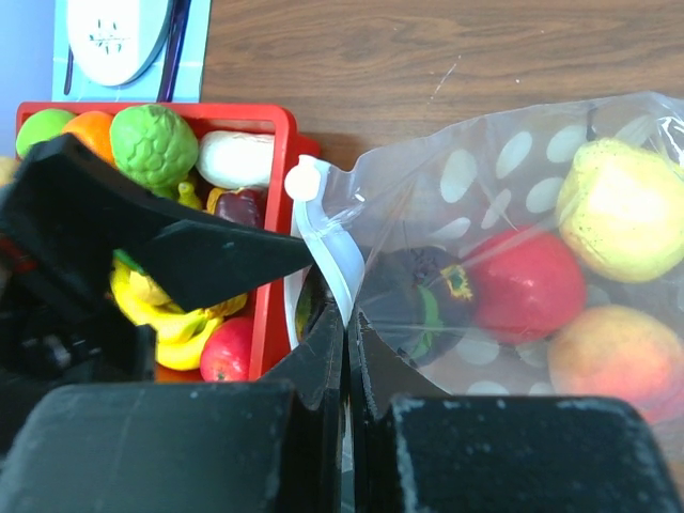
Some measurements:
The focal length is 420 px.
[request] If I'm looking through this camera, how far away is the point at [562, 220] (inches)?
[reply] Approximately 10 inches.
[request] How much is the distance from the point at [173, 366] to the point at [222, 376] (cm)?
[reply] About 9 centimetres, straight-line.
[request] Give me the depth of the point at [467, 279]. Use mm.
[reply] I'd say 267 millimetres.
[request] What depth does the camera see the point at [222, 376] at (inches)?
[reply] It's about 15 inches away.
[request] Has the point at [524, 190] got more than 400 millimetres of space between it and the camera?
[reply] No
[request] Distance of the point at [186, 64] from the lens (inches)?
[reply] Estimated at 19 inches.
